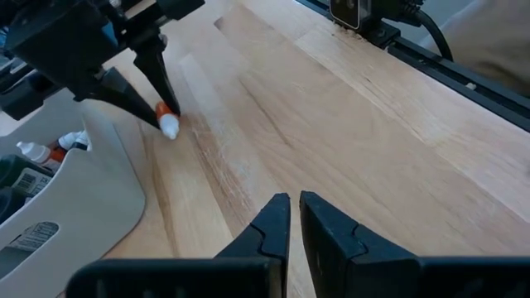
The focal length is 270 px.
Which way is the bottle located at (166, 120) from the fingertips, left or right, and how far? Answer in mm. Roughly 108 mm left.
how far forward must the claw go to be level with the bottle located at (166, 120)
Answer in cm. That'd be 15.7 cm.
